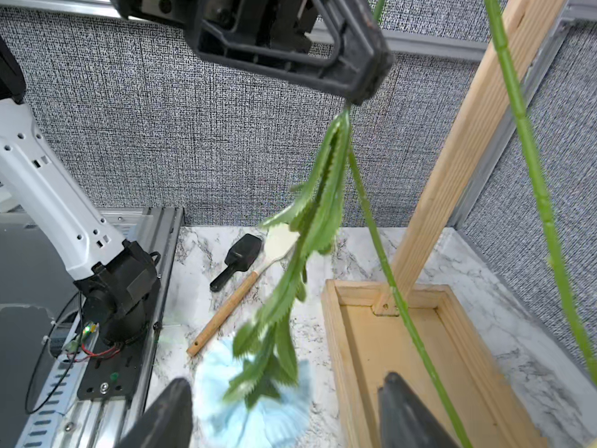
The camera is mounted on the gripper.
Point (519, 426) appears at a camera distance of 41 centimeters.
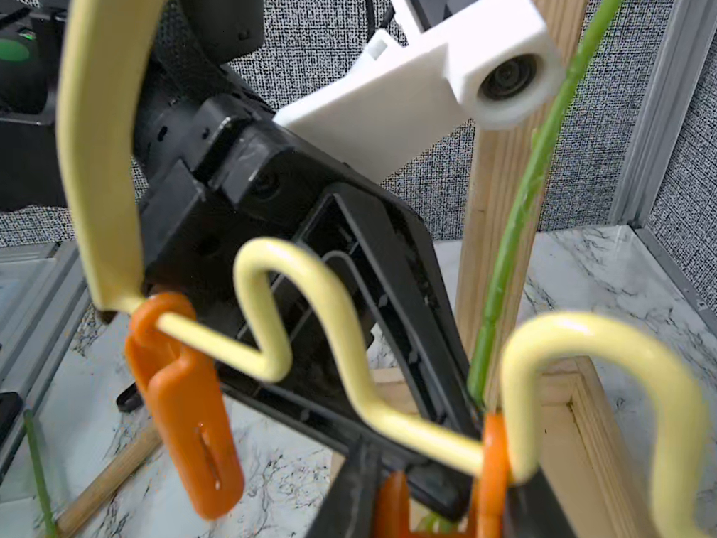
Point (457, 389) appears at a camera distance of 13 centimeters.
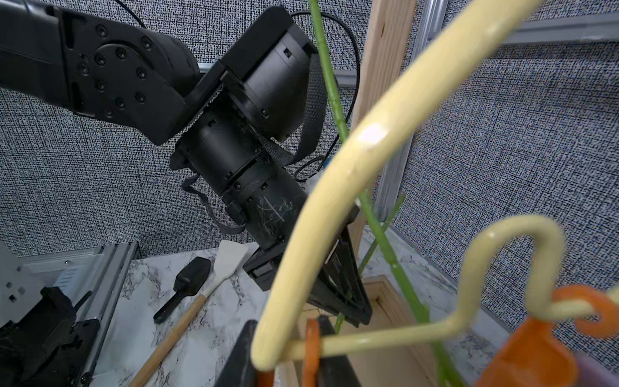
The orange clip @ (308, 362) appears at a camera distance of 7 centimeters.
